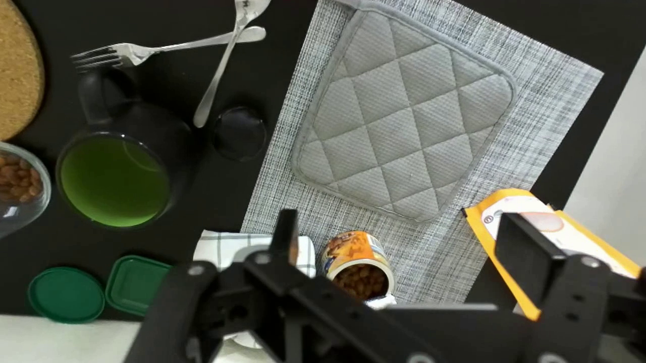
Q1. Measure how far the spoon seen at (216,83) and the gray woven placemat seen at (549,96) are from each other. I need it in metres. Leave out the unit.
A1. 0.365

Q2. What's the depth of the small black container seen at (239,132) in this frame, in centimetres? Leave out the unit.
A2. 36.2

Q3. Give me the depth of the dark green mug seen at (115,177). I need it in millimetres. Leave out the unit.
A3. 354

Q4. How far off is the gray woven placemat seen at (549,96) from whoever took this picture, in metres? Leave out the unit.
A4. 0.416

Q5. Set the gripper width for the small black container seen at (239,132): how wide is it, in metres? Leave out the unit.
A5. 0.052

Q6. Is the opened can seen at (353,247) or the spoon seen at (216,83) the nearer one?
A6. spoon

